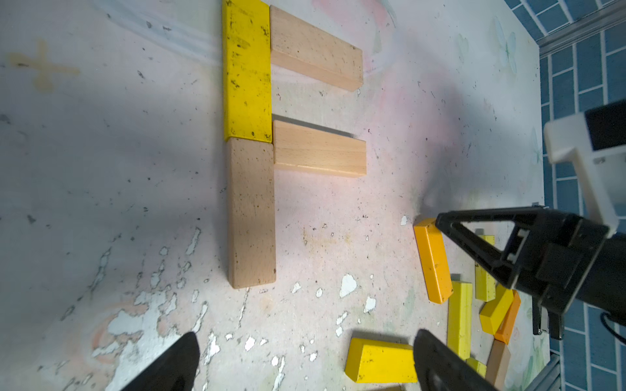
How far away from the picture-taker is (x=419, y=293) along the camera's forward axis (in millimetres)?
254

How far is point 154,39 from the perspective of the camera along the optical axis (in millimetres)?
127

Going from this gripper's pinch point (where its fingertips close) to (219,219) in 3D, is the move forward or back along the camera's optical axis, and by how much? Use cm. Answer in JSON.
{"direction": "forward", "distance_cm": 4.8}

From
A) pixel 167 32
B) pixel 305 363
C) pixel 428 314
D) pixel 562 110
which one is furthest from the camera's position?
pixel 562 110

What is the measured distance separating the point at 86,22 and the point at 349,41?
0.616ft

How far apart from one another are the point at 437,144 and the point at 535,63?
503 mm

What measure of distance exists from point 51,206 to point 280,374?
0.17 metres

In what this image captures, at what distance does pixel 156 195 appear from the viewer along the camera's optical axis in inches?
4.96

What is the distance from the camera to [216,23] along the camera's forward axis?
14.5cm

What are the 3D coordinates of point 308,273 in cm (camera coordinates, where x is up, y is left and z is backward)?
(-4.9, -0.2, -17.7)

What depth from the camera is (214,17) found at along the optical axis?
145 millimetres

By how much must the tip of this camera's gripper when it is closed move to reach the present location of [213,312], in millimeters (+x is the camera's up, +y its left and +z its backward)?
(-11, 59, -44)

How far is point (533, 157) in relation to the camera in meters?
0.49

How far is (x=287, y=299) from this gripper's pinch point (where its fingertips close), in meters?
0.07

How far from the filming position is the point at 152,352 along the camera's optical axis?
123 millimetres

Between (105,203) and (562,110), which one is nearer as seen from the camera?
(105,203)

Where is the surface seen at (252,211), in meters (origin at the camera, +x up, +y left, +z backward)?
(-0.002, 0.034, -0.141)

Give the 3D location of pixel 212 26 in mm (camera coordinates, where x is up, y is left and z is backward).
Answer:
(112, 61, -144)

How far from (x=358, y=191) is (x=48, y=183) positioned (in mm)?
200

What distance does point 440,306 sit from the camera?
0.28 meters

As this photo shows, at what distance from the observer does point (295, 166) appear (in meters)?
0.16

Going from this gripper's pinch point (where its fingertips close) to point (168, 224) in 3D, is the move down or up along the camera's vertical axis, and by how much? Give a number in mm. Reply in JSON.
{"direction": "up", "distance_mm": 43}

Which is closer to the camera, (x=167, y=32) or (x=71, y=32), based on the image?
(x=71, y=32)

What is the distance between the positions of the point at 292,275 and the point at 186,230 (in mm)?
81

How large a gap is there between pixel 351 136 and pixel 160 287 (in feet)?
0.60

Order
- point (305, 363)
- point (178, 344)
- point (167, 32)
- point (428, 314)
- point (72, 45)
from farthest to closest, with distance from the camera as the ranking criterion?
point (428, 314)
point (305, 363)
point (167, 32)
point (72, 45)
point (178, 344)

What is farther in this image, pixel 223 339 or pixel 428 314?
pixel 428 314
